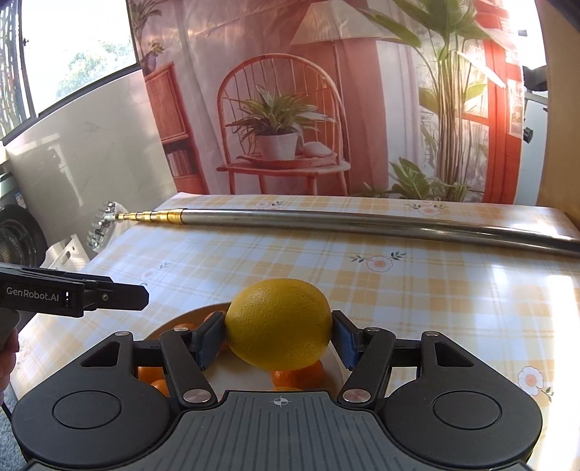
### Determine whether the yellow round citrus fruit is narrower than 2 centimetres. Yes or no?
No.

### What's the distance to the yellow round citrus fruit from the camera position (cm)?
Around 11.6 centimetres.

